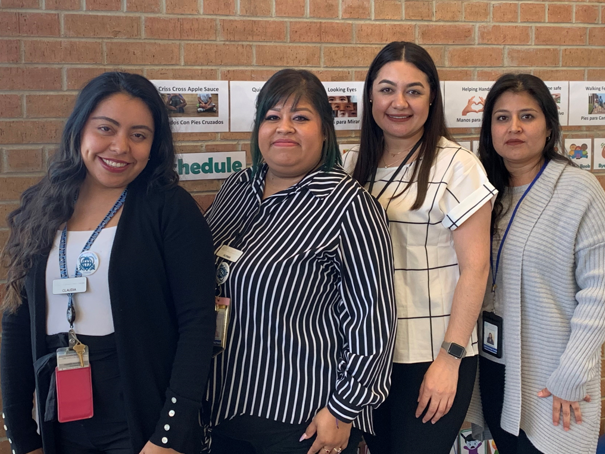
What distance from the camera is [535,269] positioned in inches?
67.1

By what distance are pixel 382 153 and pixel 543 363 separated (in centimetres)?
89

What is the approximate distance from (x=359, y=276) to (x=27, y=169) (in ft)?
4.78

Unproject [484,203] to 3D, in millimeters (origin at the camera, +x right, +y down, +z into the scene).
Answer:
(563, -73, 1594)

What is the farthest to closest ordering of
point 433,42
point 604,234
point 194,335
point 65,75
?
point 433,42 → point 65,75 → point 604,234 → point 194,335

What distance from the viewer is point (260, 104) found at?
157 centimetres

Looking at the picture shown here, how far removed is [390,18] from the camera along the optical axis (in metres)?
2.40

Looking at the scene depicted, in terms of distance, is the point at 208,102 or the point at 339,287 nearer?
the point at 339,287

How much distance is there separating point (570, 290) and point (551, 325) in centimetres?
13

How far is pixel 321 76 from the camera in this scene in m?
2.34

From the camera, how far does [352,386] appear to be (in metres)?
1.43

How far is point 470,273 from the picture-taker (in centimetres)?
162

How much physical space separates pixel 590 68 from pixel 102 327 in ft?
8.69

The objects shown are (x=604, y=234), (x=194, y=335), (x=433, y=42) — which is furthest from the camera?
(x=433, y=42)

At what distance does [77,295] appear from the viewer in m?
1.37

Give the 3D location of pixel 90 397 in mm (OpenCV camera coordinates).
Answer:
(-559, 449, 1356)

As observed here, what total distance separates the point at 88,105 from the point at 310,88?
2.05 ft

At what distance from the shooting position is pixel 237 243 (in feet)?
5.08

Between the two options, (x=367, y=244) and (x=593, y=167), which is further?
(x=593, y=167)

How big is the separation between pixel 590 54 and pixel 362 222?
2.00 m

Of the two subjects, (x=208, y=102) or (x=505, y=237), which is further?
(x=208, y=102)

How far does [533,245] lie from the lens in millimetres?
1709

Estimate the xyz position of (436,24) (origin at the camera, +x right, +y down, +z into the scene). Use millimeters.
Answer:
(643, -971, 2465)
